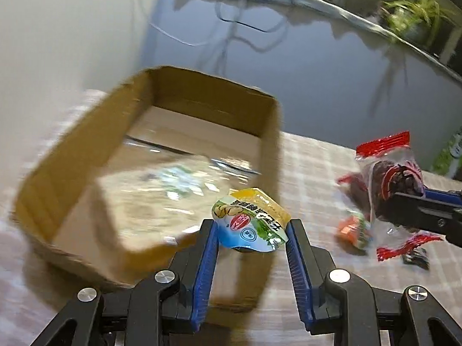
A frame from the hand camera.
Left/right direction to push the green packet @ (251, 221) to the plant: right.
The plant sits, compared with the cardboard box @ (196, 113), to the right in the photo.
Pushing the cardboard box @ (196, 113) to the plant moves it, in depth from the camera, farther
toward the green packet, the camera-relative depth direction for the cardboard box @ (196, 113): closer
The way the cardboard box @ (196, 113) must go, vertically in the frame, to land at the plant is up.
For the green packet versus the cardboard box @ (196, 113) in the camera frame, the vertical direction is down.
